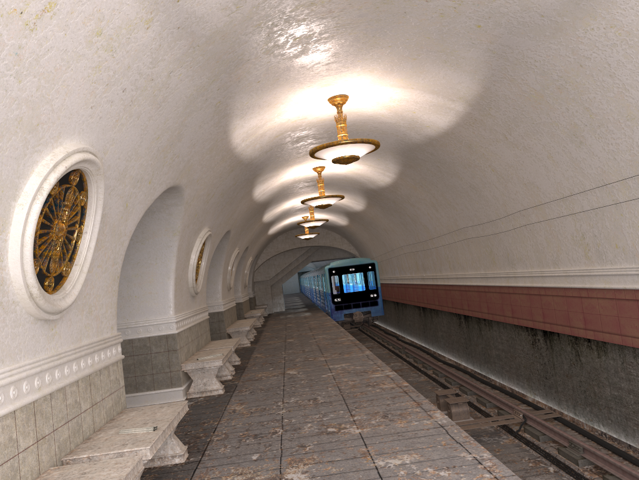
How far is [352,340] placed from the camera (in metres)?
12.8

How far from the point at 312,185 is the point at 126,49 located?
445 inches

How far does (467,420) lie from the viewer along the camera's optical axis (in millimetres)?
9232

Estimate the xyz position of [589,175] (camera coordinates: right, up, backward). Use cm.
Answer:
(315, 75, -647)

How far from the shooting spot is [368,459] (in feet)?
15.0

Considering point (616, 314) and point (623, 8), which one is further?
point (616, 314)

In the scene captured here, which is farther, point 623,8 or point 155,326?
point 155,326

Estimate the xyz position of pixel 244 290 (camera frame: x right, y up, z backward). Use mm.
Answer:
(-2915, -1947, -21449)

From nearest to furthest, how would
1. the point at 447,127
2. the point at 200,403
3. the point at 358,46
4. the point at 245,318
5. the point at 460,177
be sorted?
the point at 358,46, the point at 200,403, the point at 447,127, the point at 460,177, the point at 245,318

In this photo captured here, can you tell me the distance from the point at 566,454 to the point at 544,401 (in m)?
2.53

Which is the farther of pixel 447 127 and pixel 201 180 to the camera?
pixel 447 127

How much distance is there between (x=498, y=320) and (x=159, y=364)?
246 inches

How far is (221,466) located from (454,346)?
33.1 feet

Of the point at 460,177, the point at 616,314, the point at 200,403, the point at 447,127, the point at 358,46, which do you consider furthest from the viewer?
the point at 460,177

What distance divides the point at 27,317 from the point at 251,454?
2448 millimetres

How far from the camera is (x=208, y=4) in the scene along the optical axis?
13.4 ft

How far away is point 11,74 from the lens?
2.79 meters

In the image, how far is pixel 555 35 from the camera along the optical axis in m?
5.11

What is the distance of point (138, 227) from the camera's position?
7.70 m

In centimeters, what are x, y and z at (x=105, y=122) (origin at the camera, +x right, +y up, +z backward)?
(-156, 85, -404)

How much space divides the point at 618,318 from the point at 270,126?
17.2ft

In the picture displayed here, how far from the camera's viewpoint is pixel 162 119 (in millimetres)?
5017

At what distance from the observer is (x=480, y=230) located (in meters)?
10.5
